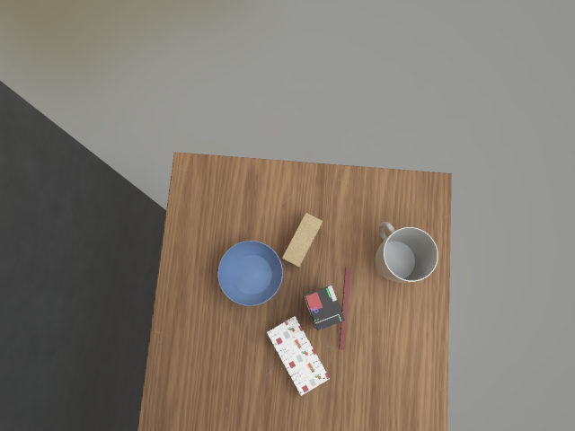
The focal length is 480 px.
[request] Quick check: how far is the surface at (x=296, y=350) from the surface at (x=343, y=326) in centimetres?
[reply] approx. 10.8 cm
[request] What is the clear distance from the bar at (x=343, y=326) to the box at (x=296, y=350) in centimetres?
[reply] approx. 4.5 cm
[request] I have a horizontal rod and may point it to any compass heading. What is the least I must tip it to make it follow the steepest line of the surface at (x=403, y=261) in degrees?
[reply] approx. 0°
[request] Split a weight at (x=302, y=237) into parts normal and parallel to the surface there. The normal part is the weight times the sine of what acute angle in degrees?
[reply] approx. 90°
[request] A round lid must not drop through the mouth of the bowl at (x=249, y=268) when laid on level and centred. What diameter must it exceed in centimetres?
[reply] approx. 12.5 cm
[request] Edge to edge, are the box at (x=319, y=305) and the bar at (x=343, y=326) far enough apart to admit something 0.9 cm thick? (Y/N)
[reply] N
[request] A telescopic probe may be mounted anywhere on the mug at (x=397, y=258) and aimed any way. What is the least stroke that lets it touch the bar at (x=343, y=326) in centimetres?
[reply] approx. 5.2 cm
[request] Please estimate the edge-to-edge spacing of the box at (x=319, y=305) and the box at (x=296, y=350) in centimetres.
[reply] approx. 2.2 cm
